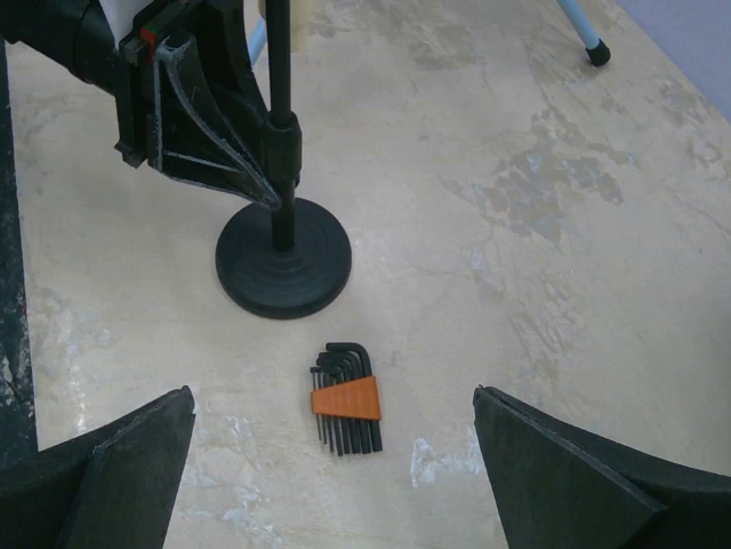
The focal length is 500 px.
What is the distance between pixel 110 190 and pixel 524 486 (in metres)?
0.42

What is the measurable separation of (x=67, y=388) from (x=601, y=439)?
359 mm

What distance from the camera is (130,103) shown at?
26.4cm

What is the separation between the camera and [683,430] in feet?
1.24

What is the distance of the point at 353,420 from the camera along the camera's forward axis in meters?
0.34

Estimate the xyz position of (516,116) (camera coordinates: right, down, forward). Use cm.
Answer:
(15.5, -16.3, 51.8)

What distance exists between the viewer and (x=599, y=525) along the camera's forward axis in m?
0.08

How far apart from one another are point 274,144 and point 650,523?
0.26 metres

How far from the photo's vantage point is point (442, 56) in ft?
1.81

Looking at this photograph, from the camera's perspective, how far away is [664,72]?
0.58m

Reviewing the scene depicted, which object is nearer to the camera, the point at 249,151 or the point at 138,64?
the point at 138,64

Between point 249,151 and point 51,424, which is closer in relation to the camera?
point 249,151

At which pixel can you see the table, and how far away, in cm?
(442,343), 38.9 cm

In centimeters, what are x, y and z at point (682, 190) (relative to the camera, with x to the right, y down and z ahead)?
(30.7, -8.2, 49.4)

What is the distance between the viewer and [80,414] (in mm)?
334

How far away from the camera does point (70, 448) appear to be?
9.0 cm

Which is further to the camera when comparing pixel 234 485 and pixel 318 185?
pixel 318 185

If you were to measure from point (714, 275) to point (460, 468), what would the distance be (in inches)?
11.61
